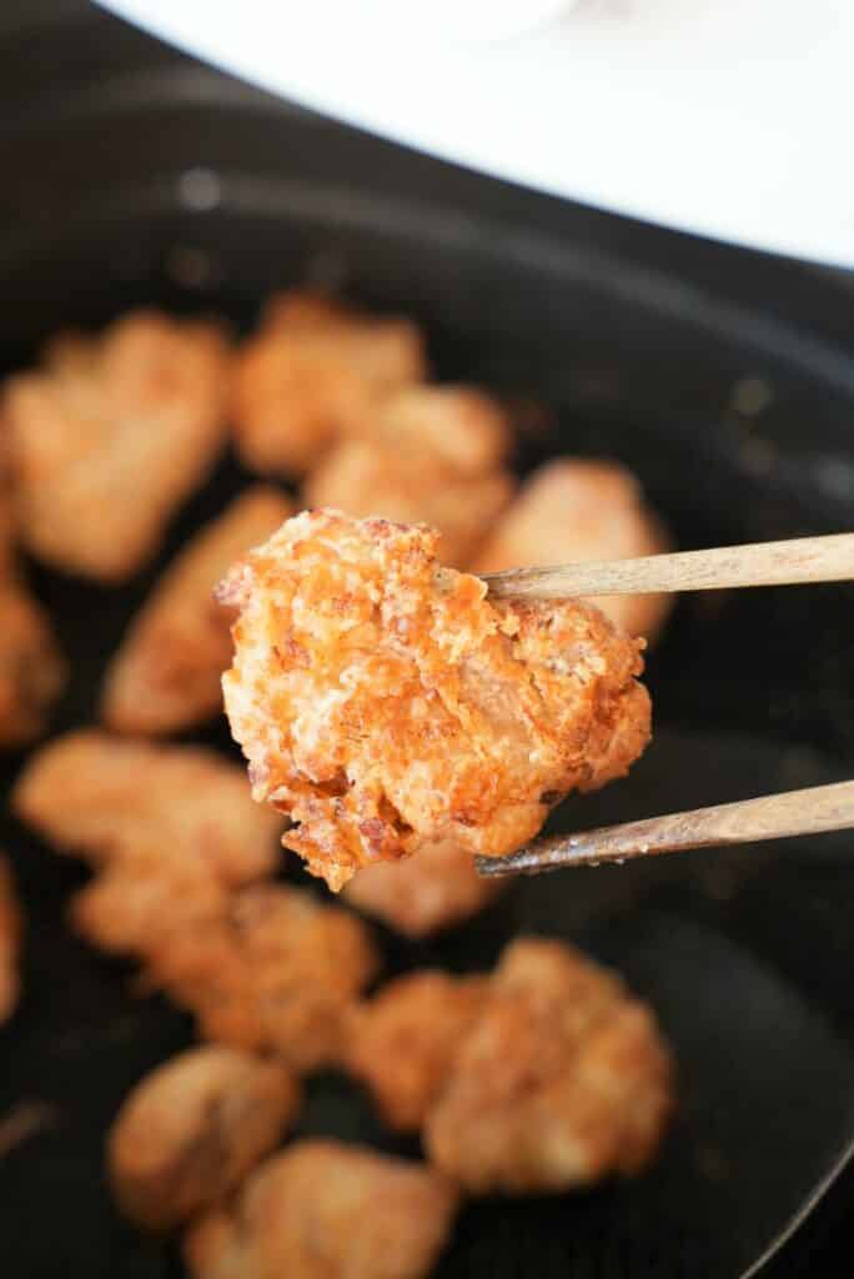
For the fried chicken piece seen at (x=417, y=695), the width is 0.044m.
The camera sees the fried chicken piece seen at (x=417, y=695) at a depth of 0.246m.
